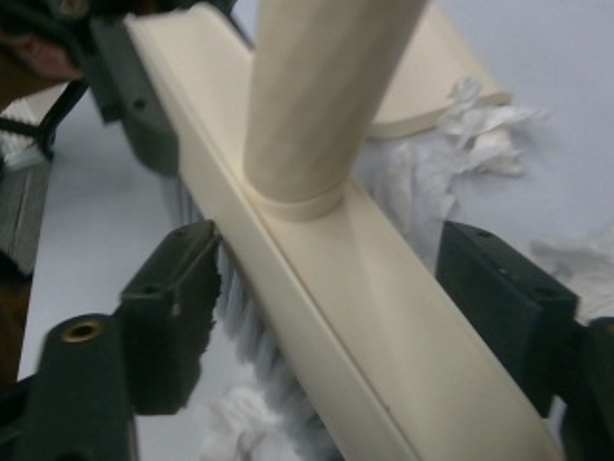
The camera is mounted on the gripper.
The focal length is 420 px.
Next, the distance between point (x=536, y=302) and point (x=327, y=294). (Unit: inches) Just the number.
1.4
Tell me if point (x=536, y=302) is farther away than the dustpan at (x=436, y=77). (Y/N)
N.
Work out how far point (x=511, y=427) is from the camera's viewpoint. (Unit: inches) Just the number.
2.8
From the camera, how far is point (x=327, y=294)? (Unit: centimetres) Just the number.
8.1
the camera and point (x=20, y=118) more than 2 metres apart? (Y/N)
N.
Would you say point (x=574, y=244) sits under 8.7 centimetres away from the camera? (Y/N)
N.
